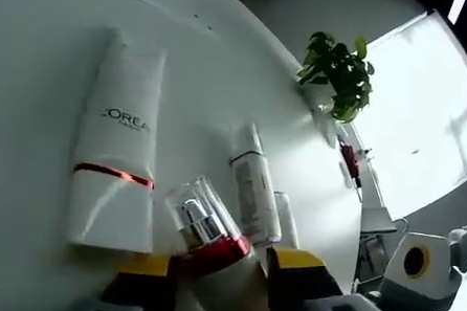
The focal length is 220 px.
**Question:** If an editor dragged the two together until they overlapped, respecting occlusion by depth, which of the green plant or the white bottle near (260, 224) would stay fully visible?
**Answer:** the white bottle

**Question:** Suppose the white bottle near (260, 224) and the green plant were aligned directly in front of the lens, one behind the other. Which would be hidden, the white bottle near (260, 224) or the green plant?
**Answer:** the green plant

**Question:** To drag the green plant away from the centre of the photo, which way should it be pulled, right or left?
**Answer:** right

**Question:** Pulling the green plant toward the side edge of the photo it's closest to: left or right?
**Answer:** right

